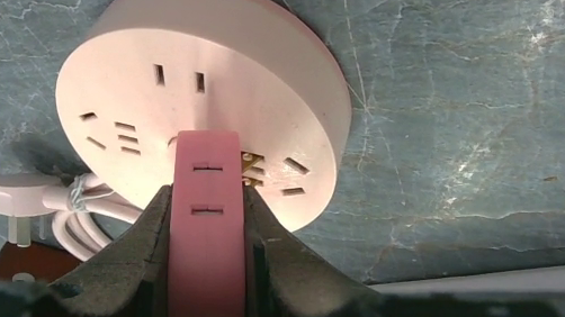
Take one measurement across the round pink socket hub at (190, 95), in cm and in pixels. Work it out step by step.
Physical span ≈ 9.4 cm
Edge pixels: (60, 74), (349, 121)
Span in pixels = sqrt((349 - 60)^2 + (121 - 74)^2) = 293 px
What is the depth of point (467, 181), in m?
0.17
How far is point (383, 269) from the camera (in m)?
0.23
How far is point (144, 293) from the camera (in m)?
0.08
